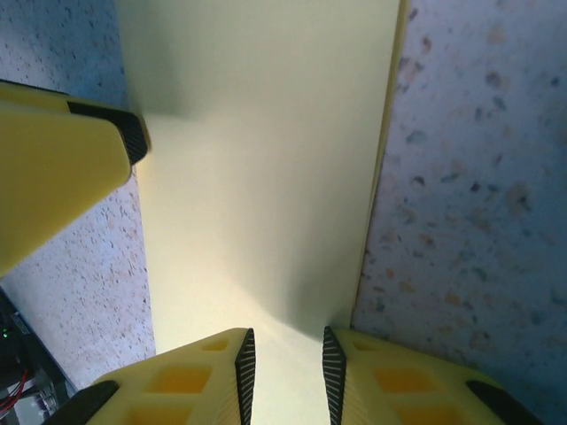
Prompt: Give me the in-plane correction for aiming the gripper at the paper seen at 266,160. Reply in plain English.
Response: Just 0.6 cm to the left and 4.5 cm up.

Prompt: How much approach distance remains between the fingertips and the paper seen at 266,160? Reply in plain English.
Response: 1.9 cm forward.

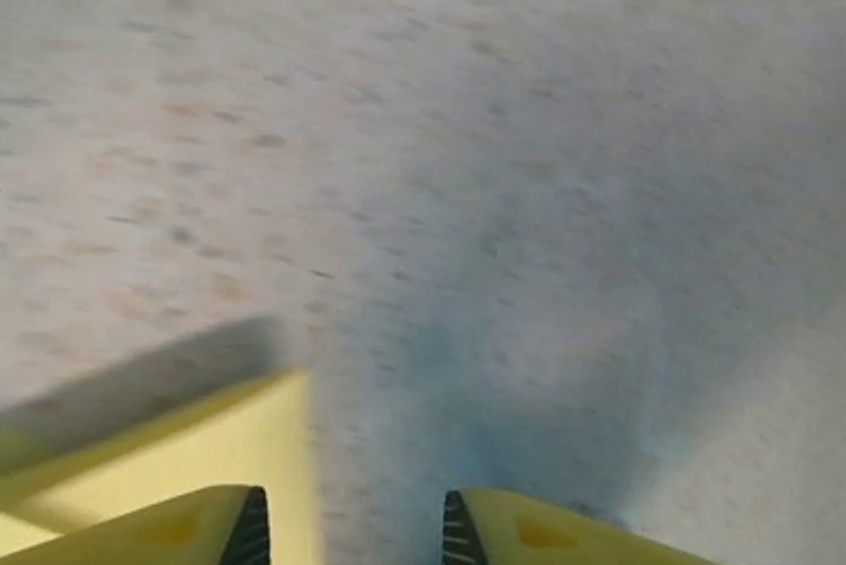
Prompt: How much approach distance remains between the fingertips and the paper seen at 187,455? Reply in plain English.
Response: 5.8 cm forward.

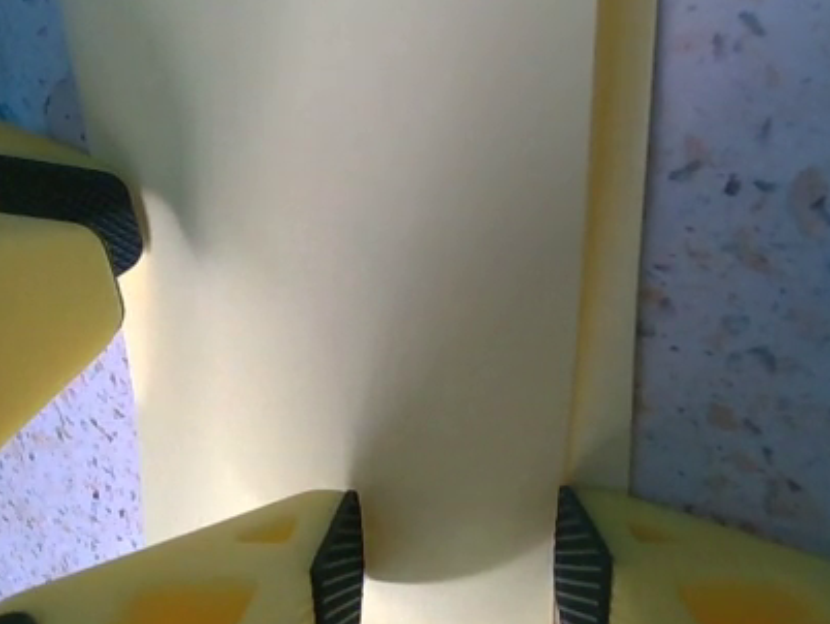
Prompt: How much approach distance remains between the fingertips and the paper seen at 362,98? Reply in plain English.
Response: 2.2 cm forward.

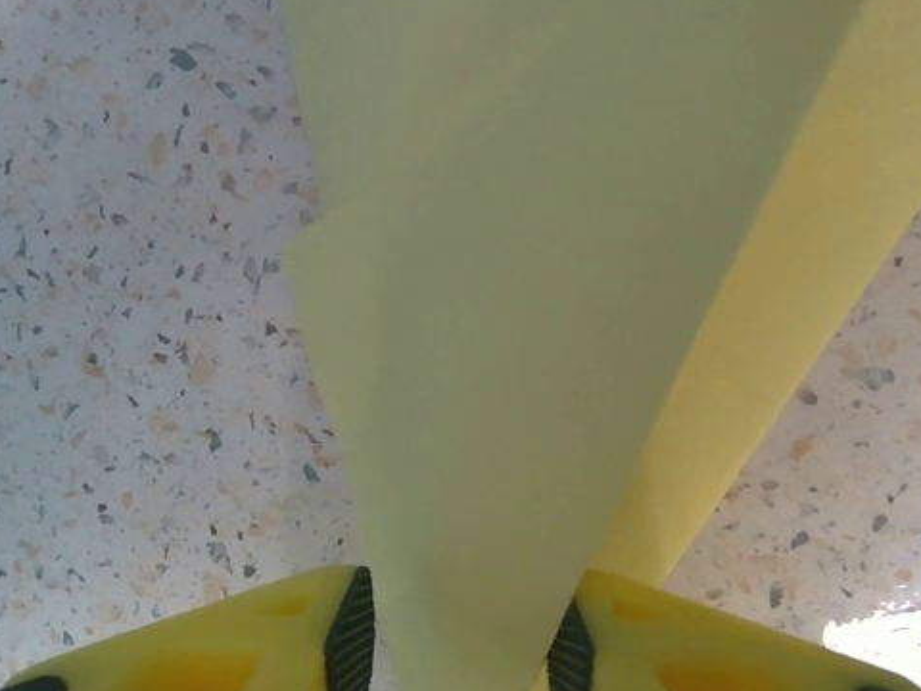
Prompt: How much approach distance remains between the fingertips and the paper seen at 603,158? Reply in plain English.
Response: 3.5 cm forward.

